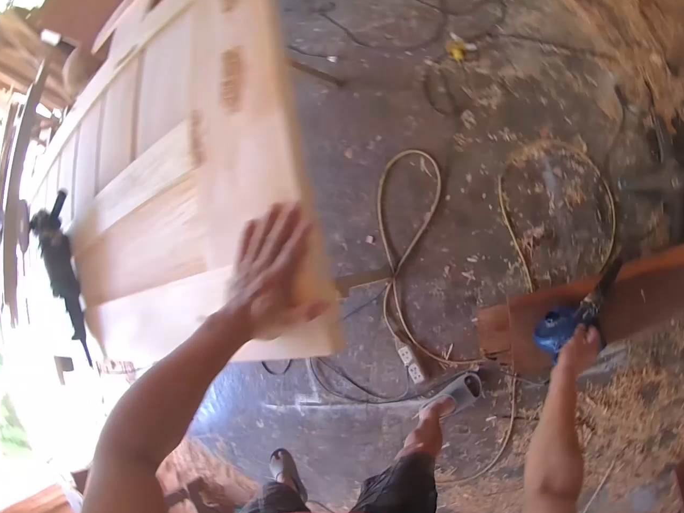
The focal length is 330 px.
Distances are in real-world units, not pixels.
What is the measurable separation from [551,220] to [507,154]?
0.291 m

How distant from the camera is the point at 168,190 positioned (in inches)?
19.68

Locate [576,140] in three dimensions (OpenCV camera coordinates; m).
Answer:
(0.856, -0.408, 0.914)

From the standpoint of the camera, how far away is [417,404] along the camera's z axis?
120.4 cm

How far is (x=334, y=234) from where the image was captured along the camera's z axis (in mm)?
1358

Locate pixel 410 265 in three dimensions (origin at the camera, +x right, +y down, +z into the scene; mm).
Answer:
(256, 34, 1209)

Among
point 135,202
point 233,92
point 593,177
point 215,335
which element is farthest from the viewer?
point 593,177

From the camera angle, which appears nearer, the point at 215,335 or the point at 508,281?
the point at 215,335

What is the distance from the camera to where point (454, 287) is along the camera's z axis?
114.2cm

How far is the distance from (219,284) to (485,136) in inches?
41.85

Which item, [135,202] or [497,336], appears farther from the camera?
[497,336]

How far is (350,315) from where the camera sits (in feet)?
4.244

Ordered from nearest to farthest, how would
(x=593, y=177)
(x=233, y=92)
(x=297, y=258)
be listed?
(x=297, y=258)
(x=233, y=92)
(x=593, y=177)

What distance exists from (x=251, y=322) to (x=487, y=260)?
95.4 cm

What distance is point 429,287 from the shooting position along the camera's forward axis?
1.185 meters

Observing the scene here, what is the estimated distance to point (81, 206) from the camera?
0.715 m

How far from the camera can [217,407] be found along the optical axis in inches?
65.74

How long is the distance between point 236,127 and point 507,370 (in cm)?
113.3

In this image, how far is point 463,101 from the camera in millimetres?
1108

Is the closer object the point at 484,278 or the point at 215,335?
the point at 215,335

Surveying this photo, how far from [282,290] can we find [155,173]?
1.172 feet

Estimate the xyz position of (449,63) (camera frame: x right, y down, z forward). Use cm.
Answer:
(44.4, -78.7, 112.6)

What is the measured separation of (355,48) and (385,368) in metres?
1.409
